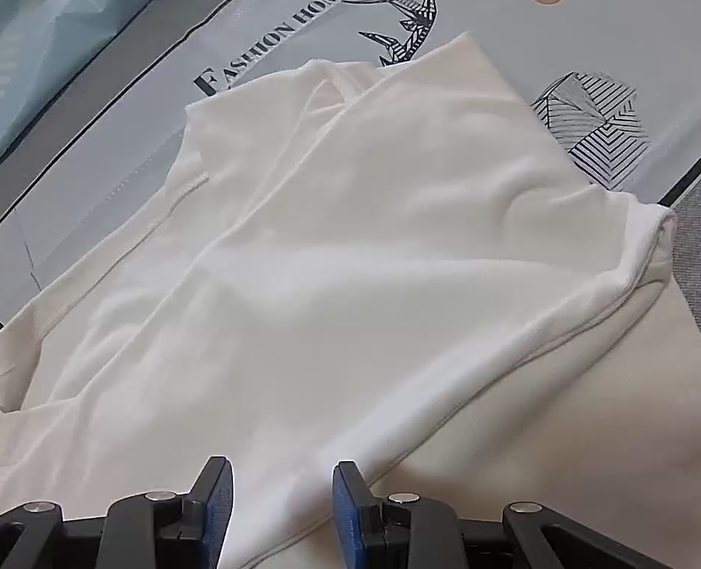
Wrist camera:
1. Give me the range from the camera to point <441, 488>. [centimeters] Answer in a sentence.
From the lens, point <441, 488> is about 18.4 cm away.
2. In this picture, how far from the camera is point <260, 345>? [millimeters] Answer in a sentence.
Along the camera's viewing axis, point <260, 345> is 249 mm out.
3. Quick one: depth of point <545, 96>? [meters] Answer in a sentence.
The distance between the lens and point <545, 96> is 0.257 m.
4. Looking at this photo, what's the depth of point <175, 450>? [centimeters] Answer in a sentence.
Point <175, 450> is at a depth of 24.0 cm.
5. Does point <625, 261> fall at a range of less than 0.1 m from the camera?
Nope.
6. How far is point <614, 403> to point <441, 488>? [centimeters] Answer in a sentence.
The real-world distance between point <614, 403> and point <441, 488> is approximately 7.5 cm.
